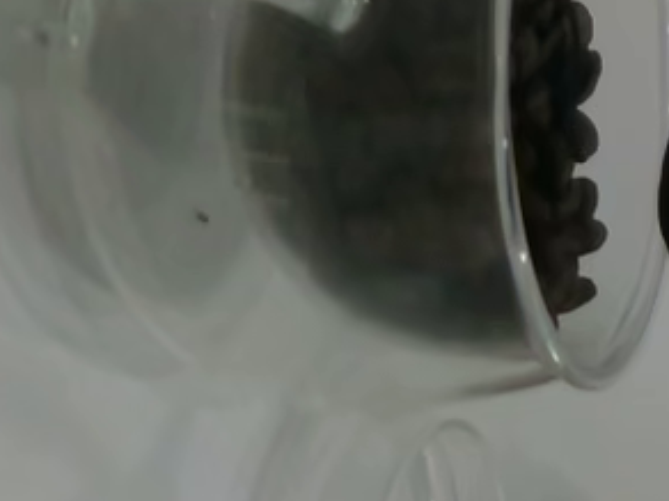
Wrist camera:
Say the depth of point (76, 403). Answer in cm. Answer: Depth: 22.6 cm.
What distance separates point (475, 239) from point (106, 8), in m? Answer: They're about 0.079 m apart.
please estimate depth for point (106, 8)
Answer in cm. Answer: Roughly 22.5 cm from the viewpoint.
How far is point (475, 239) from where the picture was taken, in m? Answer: Roughly 0.179 m.
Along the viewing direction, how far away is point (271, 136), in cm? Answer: 19.9 cm from the camera.
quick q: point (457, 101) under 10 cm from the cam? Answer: No.
